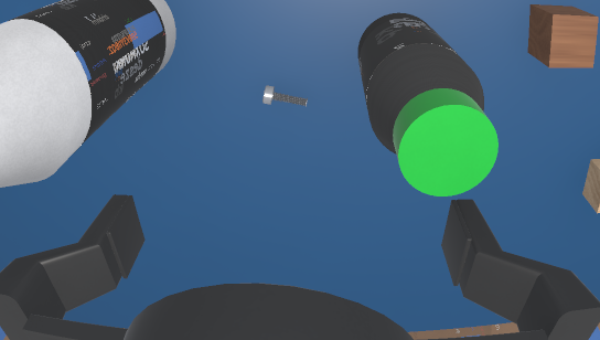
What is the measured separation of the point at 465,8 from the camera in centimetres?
19.3

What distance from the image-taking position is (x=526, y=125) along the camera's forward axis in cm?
22.2

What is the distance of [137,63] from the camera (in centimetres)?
16.9

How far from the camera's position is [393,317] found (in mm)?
310

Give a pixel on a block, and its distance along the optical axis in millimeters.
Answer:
(563, 35), 169 millimeters

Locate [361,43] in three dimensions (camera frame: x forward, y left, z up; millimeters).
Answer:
(200, -29, 61)

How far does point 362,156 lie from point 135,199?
0.15 m

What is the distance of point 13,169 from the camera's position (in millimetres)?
110

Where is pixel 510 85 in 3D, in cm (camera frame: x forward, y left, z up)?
(21.2, -11.4, 4.7)

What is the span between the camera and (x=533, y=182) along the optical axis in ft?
0.79

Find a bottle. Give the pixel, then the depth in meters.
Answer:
[426, 106], 0.114 meters

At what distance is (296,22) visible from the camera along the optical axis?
0.20 m

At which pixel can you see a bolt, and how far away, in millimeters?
(287, 98), 220 millimeters

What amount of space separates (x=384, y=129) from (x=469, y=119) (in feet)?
0.11

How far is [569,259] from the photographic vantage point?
27.2 centimetres
